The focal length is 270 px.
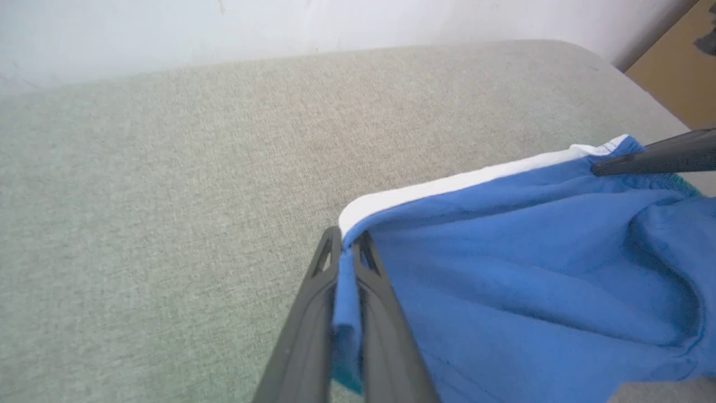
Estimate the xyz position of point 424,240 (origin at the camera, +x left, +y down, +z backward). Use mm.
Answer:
(-37, 15, -153)

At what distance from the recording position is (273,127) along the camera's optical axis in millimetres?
198

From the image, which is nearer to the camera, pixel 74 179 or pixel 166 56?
pixel 74 179

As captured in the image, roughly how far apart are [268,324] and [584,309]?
16.8cm

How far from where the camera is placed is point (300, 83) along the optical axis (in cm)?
23.5

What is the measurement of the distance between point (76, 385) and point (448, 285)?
0.173 meters

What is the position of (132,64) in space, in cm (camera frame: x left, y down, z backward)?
(27.7, -18.3, -32.3)

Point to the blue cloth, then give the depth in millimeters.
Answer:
[531,268], 156 millimeters

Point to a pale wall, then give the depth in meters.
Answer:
(279,28), 0.356 meters

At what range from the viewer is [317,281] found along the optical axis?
78mm

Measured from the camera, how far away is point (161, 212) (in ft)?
0.490

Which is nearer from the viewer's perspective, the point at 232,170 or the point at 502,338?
the point at 502,338

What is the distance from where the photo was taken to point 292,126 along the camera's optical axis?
0.201 m

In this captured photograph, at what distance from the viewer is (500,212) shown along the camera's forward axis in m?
0.185

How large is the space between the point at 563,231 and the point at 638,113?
11.01 inches

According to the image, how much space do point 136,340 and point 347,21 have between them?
16.88 inches

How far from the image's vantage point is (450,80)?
0.268 metres

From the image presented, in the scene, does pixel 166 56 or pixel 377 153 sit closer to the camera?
pixel 377 153

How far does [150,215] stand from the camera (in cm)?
14.8
